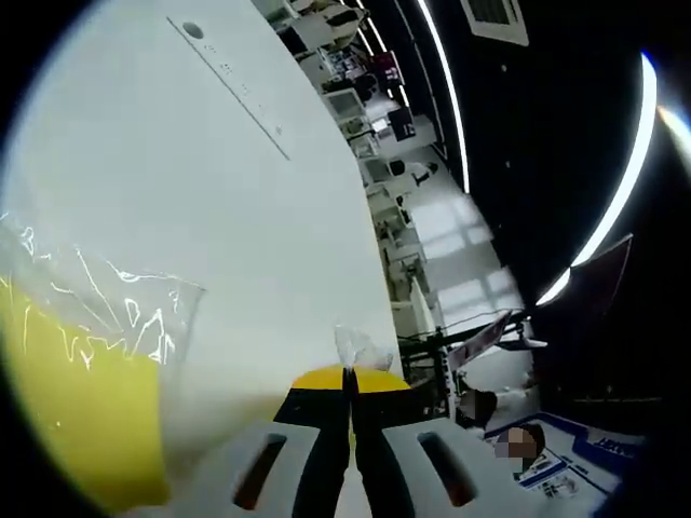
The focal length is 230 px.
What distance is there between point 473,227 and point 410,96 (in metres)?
3.852

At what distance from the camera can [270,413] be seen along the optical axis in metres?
0.127

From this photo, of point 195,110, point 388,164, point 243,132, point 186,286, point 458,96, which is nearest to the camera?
point 186,286

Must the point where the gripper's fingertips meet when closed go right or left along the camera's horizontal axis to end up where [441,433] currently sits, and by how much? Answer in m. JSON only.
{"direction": "right", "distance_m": 0.028}

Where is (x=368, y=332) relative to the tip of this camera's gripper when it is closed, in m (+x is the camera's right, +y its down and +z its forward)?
(0.035, 0.076, 0.251)

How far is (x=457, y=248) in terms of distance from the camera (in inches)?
177.68

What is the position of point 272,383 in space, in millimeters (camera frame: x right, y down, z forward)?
(-57, 92, 144)

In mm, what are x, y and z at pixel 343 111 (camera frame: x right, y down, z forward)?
(-62, -1597, 2116)

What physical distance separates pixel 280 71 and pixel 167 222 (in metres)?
0.488

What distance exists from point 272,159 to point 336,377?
253 mm

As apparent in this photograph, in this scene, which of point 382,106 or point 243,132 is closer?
point 243,132

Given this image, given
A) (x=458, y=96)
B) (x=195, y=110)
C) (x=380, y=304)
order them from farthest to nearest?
(x=458, y=96)
(x=380, y=304)
(x=195, y=110)

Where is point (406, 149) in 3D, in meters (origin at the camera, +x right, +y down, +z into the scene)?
(1.597, -3.072, 5.771)

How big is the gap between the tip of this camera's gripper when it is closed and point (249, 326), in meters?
0.072

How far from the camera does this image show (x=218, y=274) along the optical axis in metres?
0.135

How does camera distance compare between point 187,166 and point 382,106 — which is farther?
point 382,106

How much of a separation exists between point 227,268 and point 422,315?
187.5 cm

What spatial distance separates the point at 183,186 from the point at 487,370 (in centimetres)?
465.8

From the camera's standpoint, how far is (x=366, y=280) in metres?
0.467

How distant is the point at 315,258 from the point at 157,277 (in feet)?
0.670

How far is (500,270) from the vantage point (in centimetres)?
399.7

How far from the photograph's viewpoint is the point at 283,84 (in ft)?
1.208

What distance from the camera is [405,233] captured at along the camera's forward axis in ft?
15.710

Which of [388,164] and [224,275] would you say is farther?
[388,164]

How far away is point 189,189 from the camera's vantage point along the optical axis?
0.126 meters

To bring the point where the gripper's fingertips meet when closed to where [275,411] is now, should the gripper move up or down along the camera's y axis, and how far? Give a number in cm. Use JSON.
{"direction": "down", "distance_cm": 6.1}

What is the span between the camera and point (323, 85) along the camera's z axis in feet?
7.099
